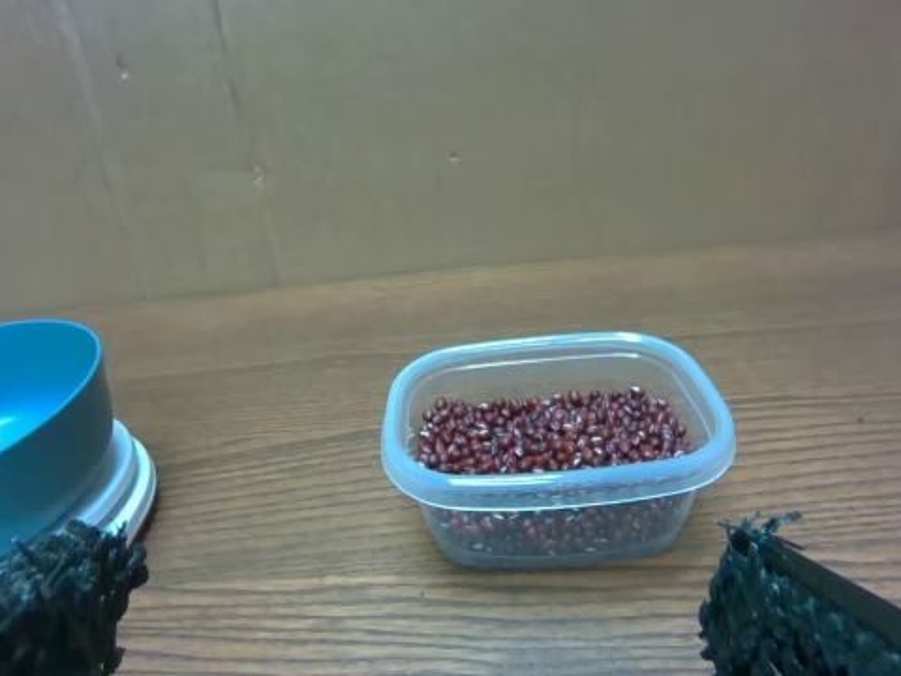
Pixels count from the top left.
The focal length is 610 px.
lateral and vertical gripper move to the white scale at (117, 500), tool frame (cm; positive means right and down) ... -17.0, 14.8
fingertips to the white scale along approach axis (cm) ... 19.0
